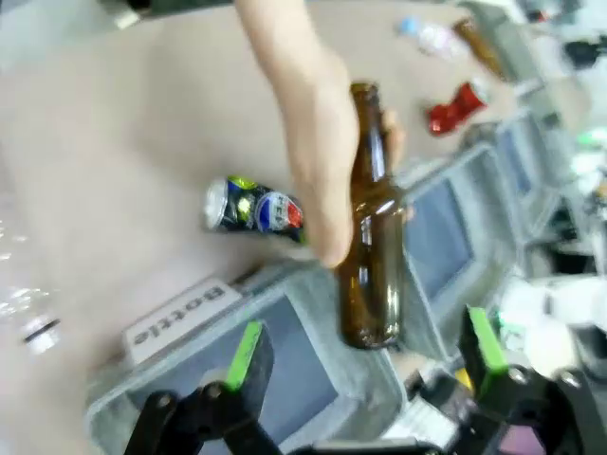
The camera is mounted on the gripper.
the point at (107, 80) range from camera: 32cm.
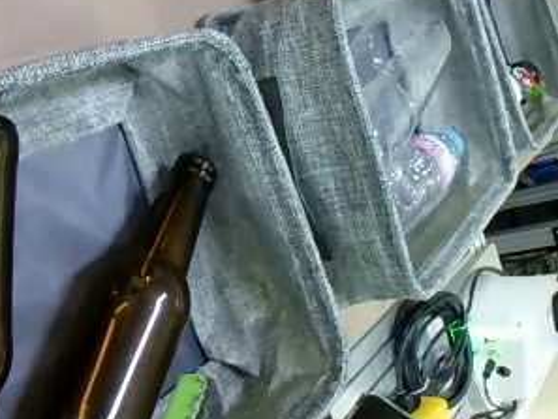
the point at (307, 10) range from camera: 41cm.
